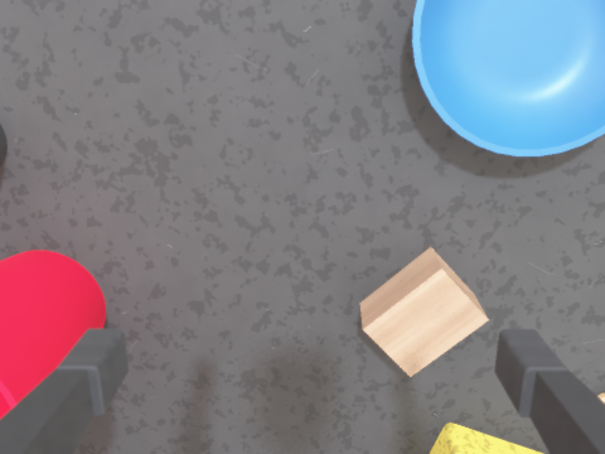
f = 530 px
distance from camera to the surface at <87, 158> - 266 millimetres
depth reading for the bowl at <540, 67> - 236 millimetres
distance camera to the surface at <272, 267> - 280 millimetres
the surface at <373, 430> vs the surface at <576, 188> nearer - The surface at <576, 188>
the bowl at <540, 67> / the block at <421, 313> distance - 124 millimetres
